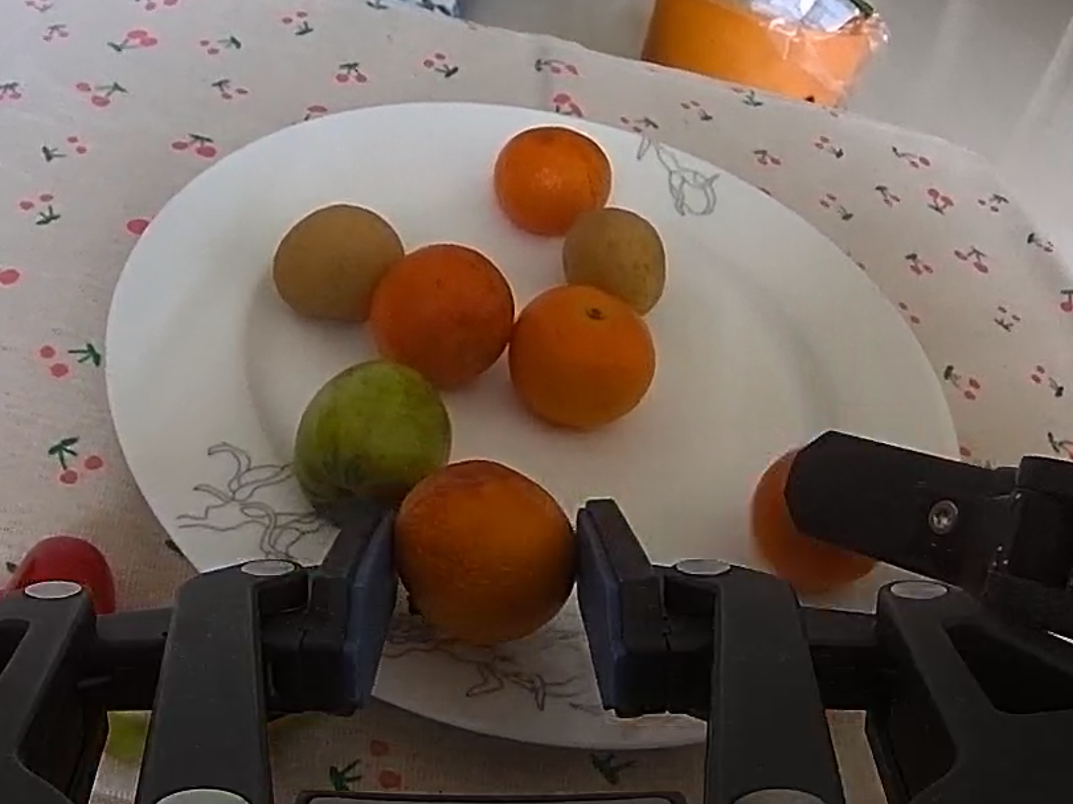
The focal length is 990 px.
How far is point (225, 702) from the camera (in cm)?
7.6
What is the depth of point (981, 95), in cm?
144.8
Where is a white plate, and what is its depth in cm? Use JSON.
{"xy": [770, 299], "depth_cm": 26.8}
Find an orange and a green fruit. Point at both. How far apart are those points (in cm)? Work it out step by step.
Orange: at (482, 548), depth ≈ 13.6 cm
Green fruit: at (369, 435), depth ≈ 17.7 cm
Difference across the image ≈ 2.3 cm
Depth difference = 17.7 - 13.6 = 4.1 cm
Straight-line distance = √(difference across the image² + depth difference²) = √(2.3² + 4.1²) = 4.7 cm
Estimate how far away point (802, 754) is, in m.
0.068
